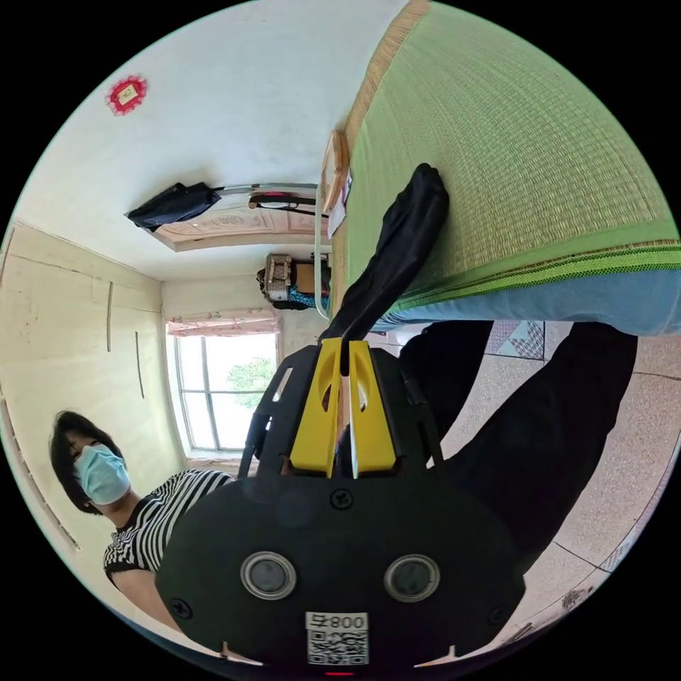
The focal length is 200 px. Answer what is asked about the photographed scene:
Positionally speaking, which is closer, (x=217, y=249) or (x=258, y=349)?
(x=217, y=249)

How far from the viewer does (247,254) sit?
7.969 ft

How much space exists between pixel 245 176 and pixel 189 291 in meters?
2.830

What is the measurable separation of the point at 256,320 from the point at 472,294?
11.199 feet

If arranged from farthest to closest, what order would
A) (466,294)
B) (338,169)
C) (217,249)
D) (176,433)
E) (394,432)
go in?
1. (176,433)
2. (217,249)
3. (338,169)
4. (466,294)
5. (394,432)

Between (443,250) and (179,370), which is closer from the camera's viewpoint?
(443,250)

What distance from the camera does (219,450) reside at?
3.531m

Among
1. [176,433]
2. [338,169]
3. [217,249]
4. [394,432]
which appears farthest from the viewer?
[176,433]

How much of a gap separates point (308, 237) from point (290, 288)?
0.737m

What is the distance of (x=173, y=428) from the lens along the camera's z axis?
2.948 m

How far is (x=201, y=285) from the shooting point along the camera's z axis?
117.20 inches

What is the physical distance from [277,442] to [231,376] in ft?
13.073

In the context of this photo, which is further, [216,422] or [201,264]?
[216,422]

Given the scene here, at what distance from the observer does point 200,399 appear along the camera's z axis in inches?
132.91

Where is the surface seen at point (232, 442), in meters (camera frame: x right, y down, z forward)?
(-2.400, 2.105, 3.590)

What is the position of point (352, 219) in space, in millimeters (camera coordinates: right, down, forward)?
(40, -529, 747)

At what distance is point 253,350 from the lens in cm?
338.1

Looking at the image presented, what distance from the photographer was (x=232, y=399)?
3460 millimetres

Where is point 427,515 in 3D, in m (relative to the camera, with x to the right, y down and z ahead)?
(0.023, 0.047, 0.039)

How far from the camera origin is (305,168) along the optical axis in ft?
3.548

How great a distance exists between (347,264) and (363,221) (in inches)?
9.78

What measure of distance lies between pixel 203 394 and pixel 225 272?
2.429m

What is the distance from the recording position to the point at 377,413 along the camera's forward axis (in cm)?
7.5
